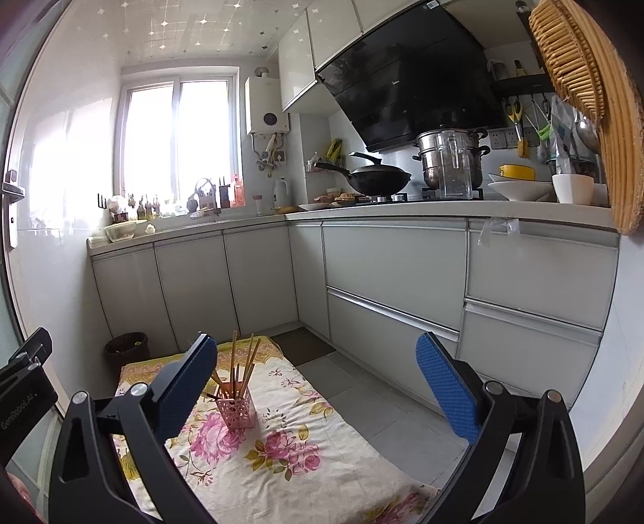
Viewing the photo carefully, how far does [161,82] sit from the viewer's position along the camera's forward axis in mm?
1368

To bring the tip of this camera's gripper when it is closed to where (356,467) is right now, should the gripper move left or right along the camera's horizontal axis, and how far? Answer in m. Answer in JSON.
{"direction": "right", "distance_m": 0.073}

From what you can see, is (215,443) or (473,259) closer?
(215,443)

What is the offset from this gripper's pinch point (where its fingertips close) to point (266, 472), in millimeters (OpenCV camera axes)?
(-101, 364, 227)

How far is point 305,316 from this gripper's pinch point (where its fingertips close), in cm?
143.5

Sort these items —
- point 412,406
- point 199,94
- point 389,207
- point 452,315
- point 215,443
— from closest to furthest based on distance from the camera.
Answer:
point 215,443
point 452,315
point 389,207
point 412,406
point 199,94

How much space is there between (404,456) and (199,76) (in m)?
2.853

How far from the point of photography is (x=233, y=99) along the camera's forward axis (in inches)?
68.47

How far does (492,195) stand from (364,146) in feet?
3.179

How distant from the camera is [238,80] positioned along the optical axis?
1628mm

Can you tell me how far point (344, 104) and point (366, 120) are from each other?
0.169 metres

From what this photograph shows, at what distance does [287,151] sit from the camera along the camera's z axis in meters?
1.892

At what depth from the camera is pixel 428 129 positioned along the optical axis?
1034 millimetres

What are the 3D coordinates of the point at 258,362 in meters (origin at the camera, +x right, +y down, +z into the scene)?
(-0.199, 0.319, 0.774)

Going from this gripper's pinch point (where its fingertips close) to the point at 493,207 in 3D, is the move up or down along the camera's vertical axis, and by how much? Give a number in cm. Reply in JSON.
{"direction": "up", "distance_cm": 17.6}

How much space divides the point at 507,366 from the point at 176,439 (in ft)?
2.839

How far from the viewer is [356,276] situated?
1019 millimetres

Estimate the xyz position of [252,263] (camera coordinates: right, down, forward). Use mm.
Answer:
(-383, -22, 1417)

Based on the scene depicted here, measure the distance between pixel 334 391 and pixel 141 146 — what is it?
219.8 cm

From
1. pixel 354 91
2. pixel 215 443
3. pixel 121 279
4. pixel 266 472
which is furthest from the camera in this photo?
pixel 354 91

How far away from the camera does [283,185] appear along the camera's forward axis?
6.123ft

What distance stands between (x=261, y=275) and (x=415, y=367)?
1002 millimetres

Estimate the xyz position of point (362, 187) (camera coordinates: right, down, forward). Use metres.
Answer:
(0.210, -0.381, 1.132)

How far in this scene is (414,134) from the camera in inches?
43.73

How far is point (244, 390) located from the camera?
1.664ft

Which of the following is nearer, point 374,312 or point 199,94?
point 374,312
